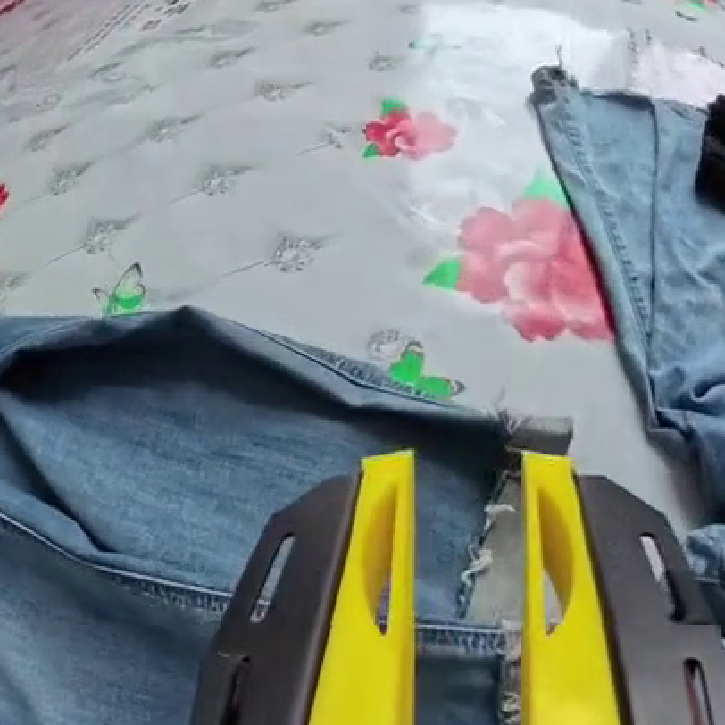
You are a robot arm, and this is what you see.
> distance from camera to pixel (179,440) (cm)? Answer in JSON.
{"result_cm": 32.4}
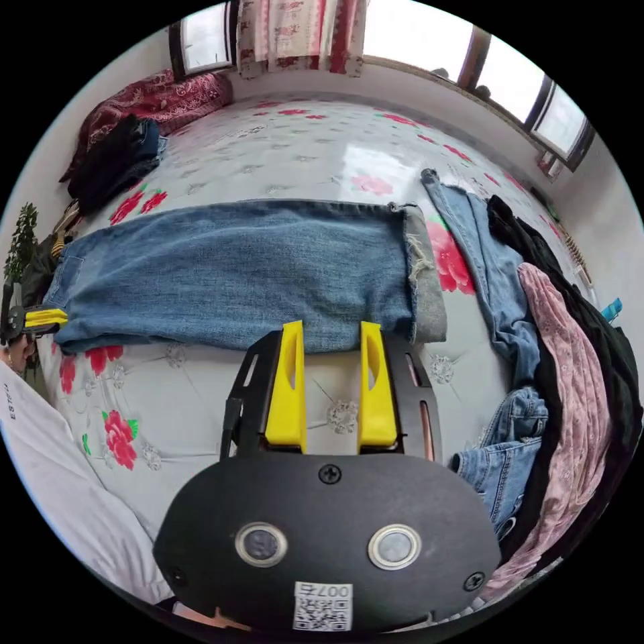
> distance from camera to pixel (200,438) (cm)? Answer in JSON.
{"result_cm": 14.9}
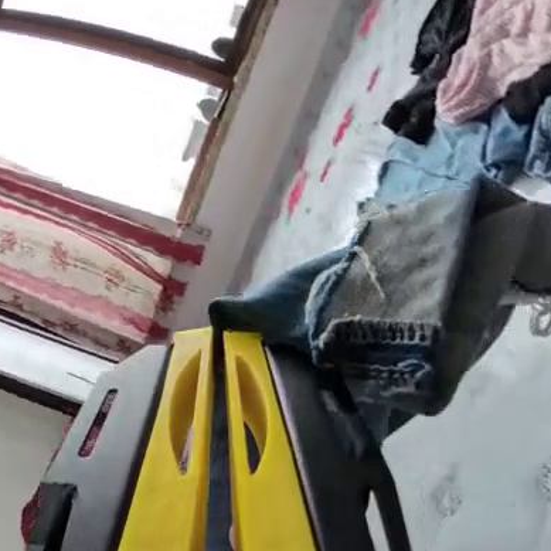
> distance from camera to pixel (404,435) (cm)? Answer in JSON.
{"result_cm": 47.8}
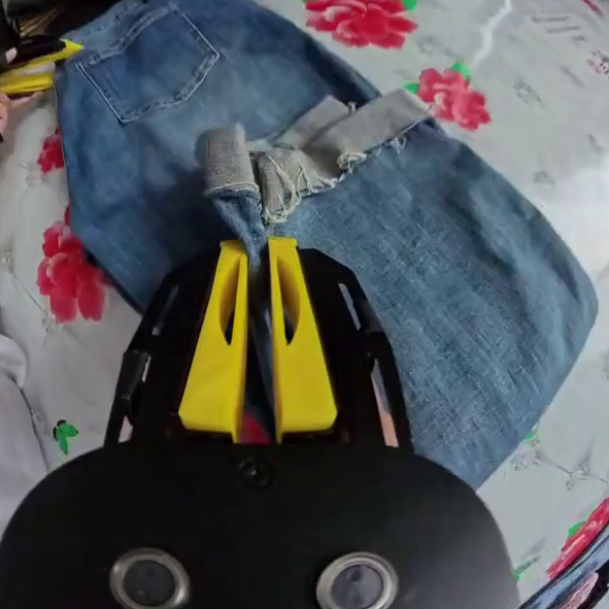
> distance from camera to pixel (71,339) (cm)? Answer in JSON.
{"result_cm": 20.1}
